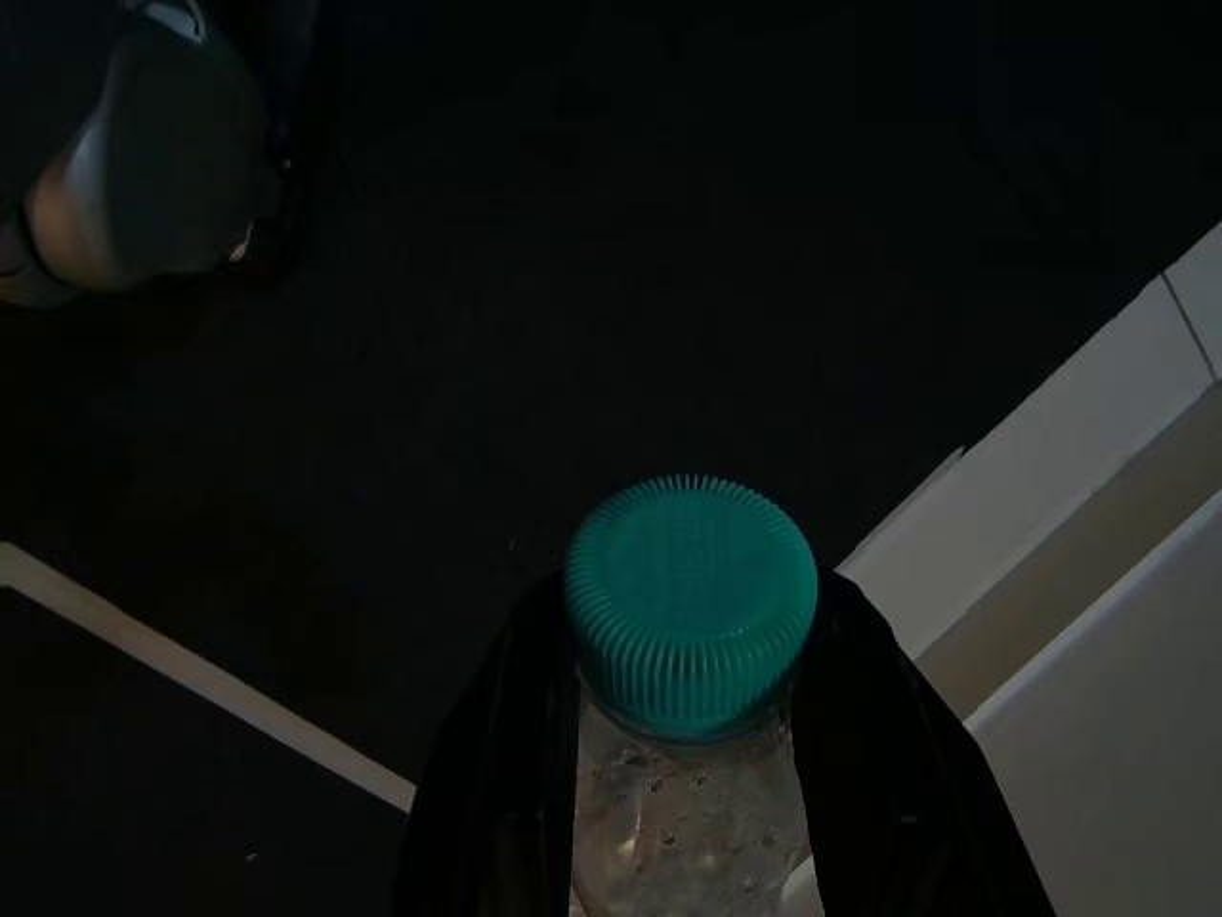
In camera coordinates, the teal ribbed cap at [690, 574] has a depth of 8.4 centimeters.
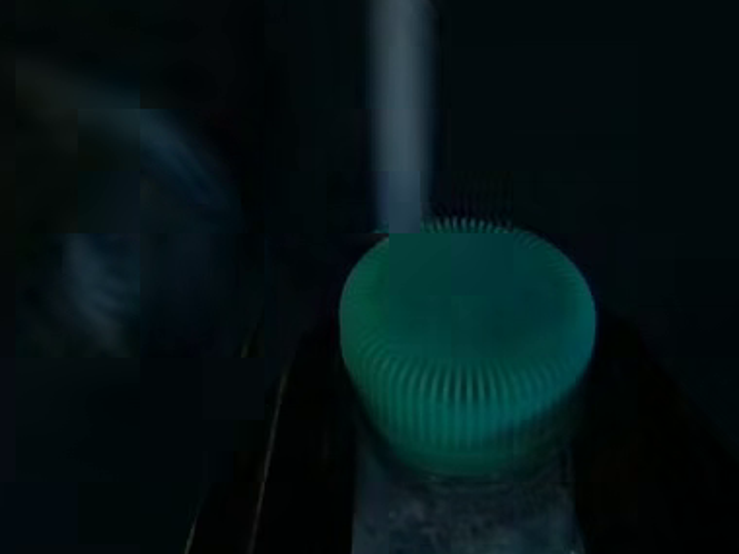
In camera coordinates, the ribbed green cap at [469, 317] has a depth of 7.7 centimeters.
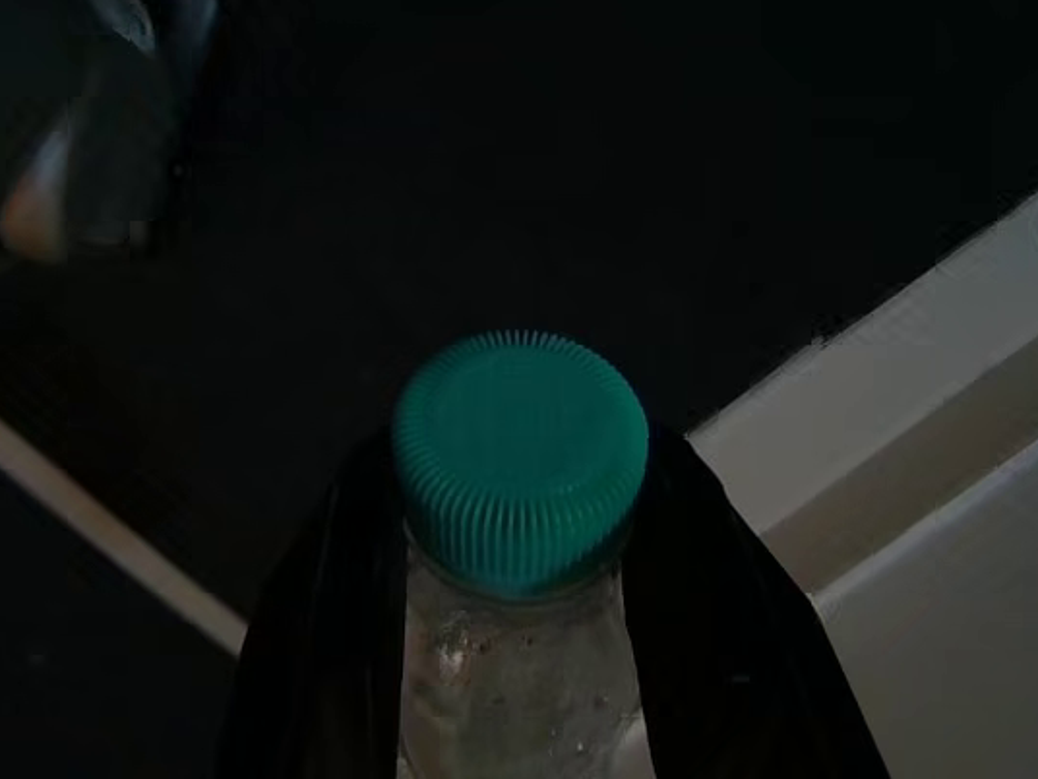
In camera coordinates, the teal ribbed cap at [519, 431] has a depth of 8.0 centimeters.
